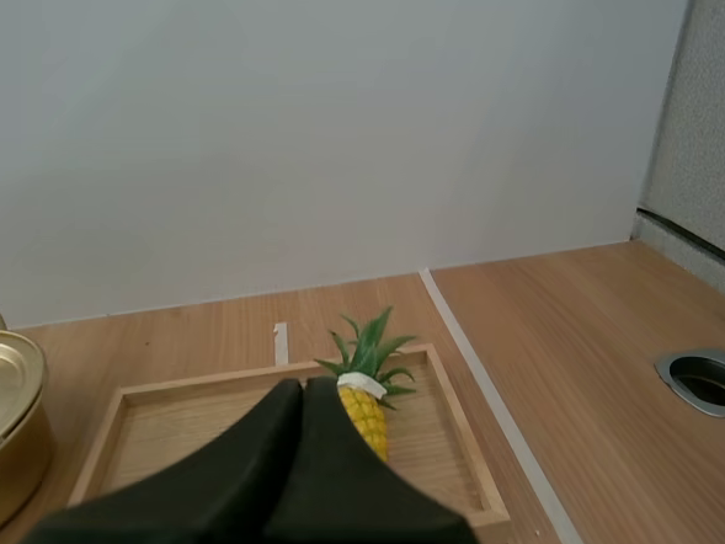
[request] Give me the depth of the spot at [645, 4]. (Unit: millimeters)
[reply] 442
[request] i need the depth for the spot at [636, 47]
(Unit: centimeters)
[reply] 45.9
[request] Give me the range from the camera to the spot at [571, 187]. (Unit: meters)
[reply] 0.523
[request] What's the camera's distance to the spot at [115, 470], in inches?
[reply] 12.9
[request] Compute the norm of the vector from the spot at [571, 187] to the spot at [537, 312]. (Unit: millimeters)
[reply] 156
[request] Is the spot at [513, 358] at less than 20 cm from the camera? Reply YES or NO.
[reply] NO
